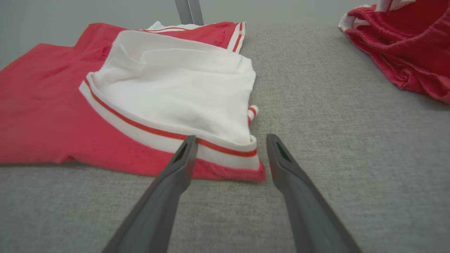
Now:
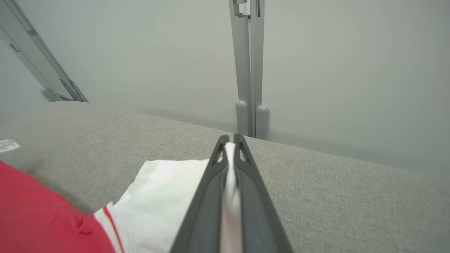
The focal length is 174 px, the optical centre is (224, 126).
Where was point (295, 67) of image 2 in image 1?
out of view
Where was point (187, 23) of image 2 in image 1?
out of view
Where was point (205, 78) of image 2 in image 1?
[163, 12]
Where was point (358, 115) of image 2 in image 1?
[293, 12]
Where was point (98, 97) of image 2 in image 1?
hidden
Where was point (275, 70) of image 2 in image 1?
out of view
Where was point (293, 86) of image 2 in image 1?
out of view
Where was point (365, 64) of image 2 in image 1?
out of view
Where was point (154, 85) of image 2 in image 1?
hidden
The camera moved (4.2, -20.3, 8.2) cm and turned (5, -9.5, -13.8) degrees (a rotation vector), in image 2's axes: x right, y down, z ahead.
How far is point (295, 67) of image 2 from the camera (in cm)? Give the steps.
In image 1: out of view, so can't triangulate
Depth ~ 39.4 cm
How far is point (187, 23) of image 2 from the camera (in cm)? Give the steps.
In image 1: out of view, so can't triangulate
Depth ~ 42.8 cm
